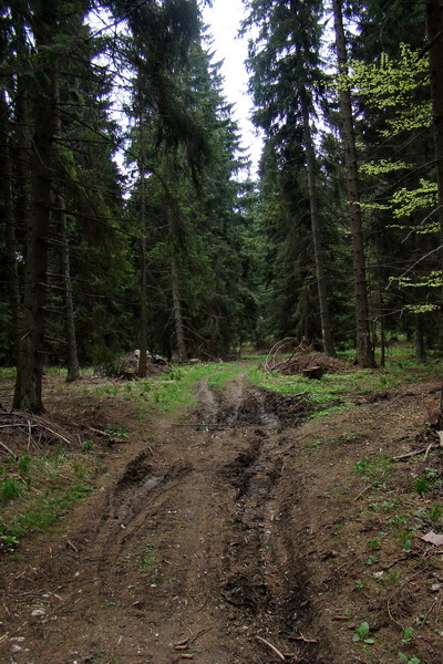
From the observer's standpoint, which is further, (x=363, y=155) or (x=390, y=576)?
(x=363, y=155)

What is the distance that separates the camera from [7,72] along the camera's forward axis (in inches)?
217

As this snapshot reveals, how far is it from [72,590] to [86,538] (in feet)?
2.75

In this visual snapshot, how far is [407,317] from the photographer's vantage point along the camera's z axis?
16266 mm

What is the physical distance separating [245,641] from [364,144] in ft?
57.6

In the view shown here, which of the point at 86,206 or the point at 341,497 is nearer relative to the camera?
the point at 341,497

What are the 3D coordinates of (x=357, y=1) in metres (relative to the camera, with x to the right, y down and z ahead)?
(4.32, -10.52, 12.84)

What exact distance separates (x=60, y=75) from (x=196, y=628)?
8465 mm

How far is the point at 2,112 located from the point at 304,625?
8.53 metres

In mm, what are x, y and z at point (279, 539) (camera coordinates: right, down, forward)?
(618, 2206, 4289)

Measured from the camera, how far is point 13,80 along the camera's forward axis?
6.27 meters

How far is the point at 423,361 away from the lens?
588 inches

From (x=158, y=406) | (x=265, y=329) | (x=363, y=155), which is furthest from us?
(x=265, y=329)

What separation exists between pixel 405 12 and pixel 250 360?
21382mm

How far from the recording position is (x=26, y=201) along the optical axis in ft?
35.7

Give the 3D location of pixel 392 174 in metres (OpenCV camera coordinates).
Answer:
(6.60, -6.09, 15.57)

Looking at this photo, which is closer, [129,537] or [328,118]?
[129,537]

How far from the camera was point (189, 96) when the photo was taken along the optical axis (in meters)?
8.11

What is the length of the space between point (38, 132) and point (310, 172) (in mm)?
11824

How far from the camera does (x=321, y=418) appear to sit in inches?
317

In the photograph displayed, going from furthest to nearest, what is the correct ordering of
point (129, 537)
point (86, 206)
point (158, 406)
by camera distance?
point (158, 406)
point (86, 206)
point (129, 537)

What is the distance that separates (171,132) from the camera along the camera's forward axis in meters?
8.25

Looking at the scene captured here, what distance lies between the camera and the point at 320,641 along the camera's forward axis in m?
2.81
